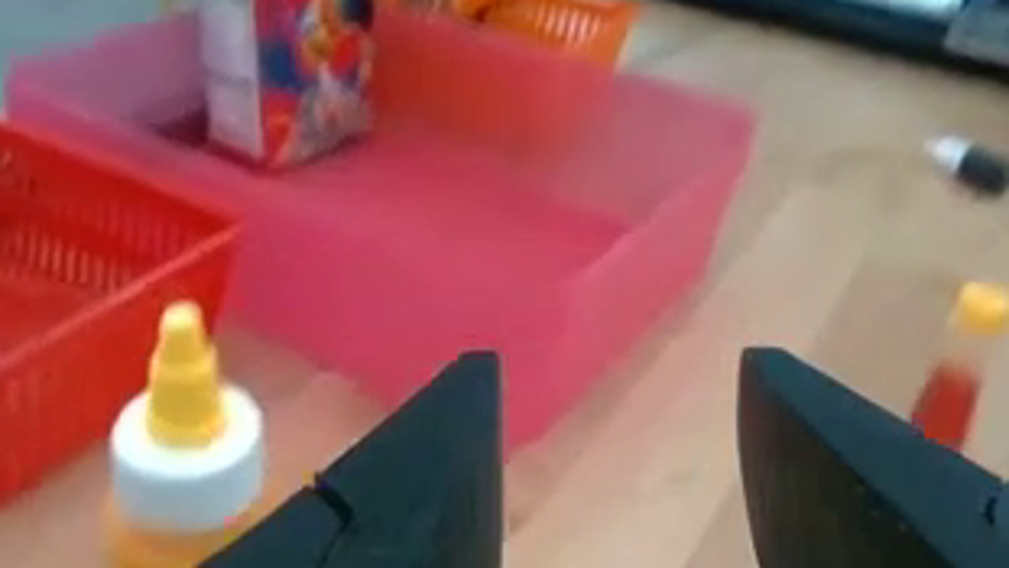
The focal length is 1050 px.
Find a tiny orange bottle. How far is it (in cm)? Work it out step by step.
Pixel: (189, 433)
Edges: (110, 448), (265, 461)
Size in the image = √((265 − 110)² + (461 − 448)²) = 156 px
Actual size ≈ 2.8 cm
Distance = focal length × actual size ÷ size in the image = 1050 × 2.8 ÷ 156 = 18.8 cm
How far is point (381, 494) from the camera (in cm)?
7.3
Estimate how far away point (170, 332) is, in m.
0.185
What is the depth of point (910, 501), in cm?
7.1
